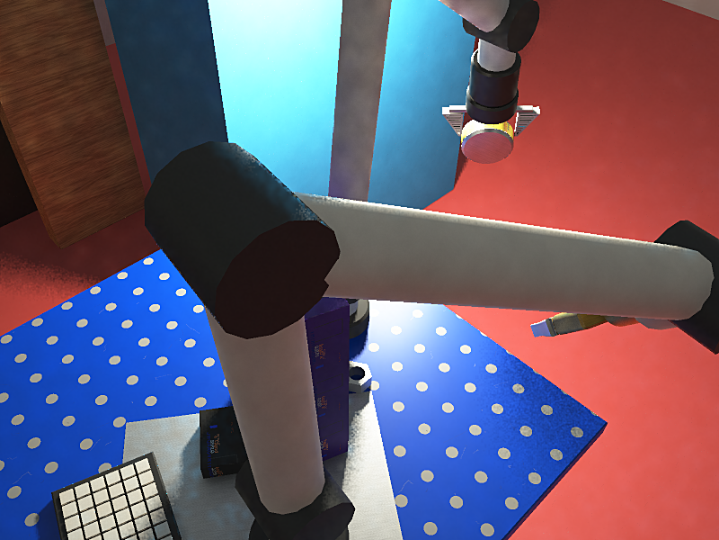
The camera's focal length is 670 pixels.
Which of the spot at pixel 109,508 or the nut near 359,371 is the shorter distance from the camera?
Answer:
the spot at pixel 109,508
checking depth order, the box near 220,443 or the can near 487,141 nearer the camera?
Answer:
the box
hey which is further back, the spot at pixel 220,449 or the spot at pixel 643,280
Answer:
the spot at pixel 220,449
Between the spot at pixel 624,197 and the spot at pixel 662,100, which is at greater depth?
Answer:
the spot at pixel 662,100
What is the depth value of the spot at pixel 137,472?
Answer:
0.867 m
